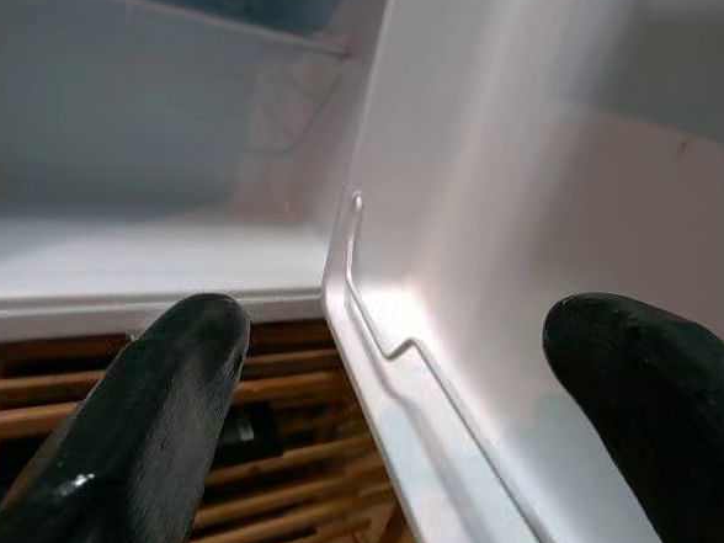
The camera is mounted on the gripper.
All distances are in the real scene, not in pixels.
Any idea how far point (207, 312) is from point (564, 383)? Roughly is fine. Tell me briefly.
Straight line: 7 centimetres.

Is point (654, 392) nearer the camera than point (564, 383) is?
yes

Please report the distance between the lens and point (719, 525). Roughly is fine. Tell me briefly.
It's about 6 centimetres away.

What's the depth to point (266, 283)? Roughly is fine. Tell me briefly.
40 centimetres, roughly.

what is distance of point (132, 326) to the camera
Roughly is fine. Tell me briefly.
Close to 37 centimetres.

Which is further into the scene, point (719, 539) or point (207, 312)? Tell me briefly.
My answer is point (207, 312).

